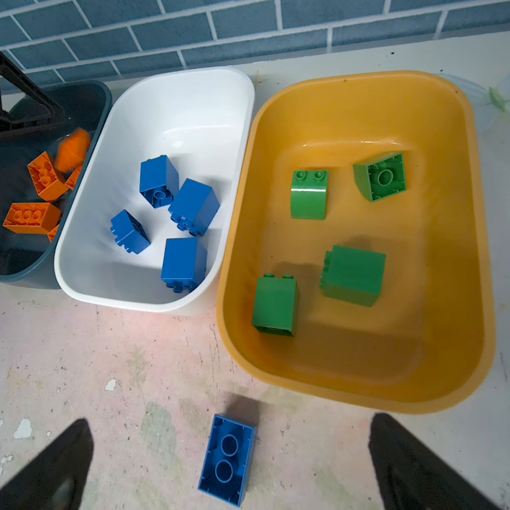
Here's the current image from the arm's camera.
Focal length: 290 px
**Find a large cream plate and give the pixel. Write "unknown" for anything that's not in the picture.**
unknown

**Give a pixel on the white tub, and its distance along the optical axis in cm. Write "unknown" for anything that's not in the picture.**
[188, 88], 32.4 cm

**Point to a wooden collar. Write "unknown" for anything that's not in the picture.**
unknown

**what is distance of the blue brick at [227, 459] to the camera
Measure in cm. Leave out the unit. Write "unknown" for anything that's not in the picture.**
21.7

